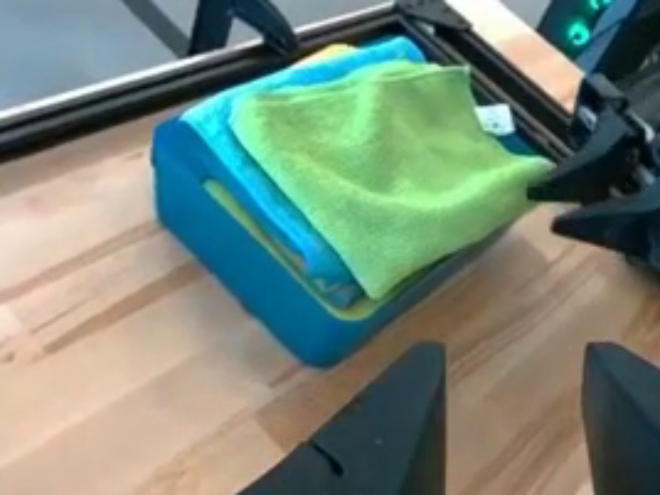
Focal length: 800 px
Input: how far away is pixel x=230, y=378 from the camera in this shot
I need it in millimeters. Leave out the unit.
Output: 500
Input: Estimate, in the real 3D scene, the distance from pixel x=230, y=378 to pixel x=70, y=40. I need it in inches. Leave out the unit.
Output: 65.0
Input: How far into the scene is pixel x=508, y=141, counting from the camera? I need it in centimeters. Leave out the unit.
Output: 61.9
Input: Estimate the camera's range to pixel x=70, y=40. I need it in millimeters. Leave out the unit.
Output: 1957
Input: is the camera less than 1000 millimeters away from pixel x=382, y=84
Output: Yes.
